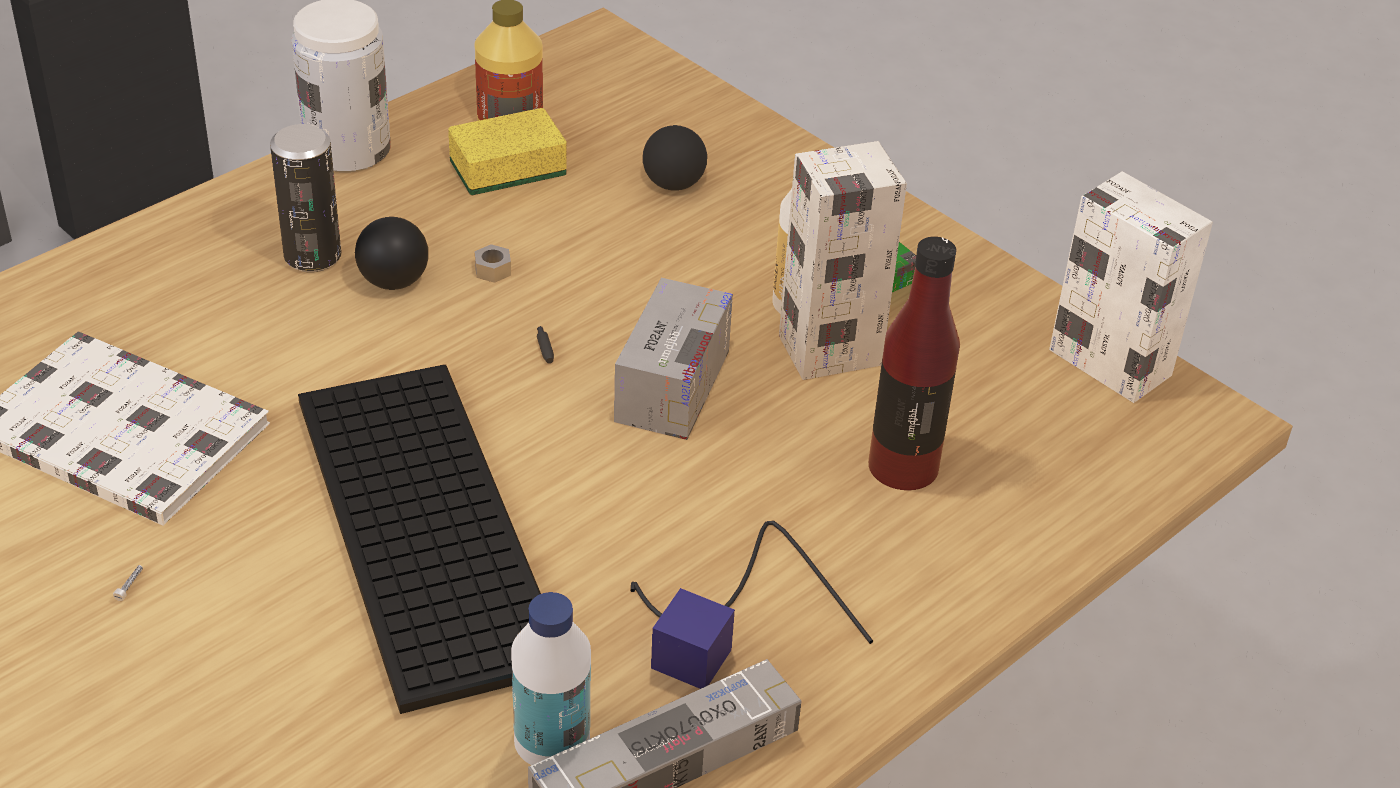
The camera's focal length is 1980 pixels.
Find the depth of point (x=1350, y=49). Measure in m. Estimated at 3.64 meters.
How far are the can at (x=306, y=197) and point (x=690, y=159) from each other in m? Approximately 0.37 meters.
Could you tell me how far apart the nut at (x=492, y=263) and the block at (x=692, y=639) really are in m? Roughly 0.51 meters in a straight line.
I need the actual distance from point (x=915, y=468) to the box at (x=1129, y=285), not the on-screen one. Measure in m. Somewhere around 0.25 meters.
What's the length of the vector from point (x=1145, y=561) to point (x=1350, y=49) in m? ~1.45 meters
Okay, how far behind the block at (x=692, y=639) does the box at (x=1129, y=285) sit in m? Depth difference is 0.23 meters.
